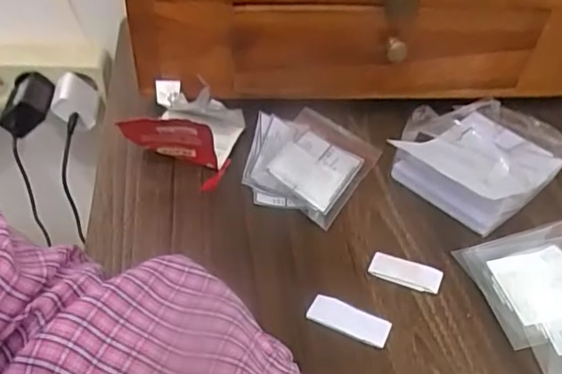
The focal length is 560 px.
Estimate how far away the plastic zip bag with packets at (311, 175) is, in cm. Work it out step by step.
Edge pixels: (258, 114), (378, 159)
Real size ~ 9.4 cm
Size in the image = sqrt((378 - 258)**2 + (159 - 114)**2) = 128 px
Depth = focal length * real size / size in the image = 560 * 9.4 / 128 = 41.1 cm
